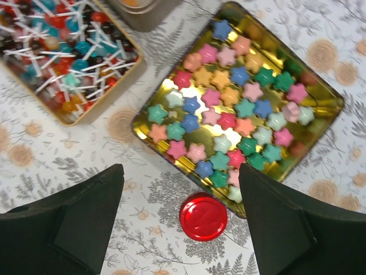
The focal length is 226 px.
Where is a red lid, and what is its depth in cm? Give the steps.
Position in the image: (203, 216)
Opposite edges: (185, 200), (219, 234)
Size in pixels = √((219 − 185)² + (234 − 200)²) = 48 px
Actual size ≈ 6.4 cm
Distance from the camera = focal length × actual size / size in pixels = 226 × 6.4 / 48 = 30.1 cm
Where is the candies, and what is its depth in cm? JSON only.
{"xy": [62, 58], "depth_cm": 25.9}
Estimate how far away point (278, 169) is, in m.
0.27
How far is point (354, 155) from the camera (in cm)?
29.9
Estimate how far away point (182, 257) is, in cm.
31.0
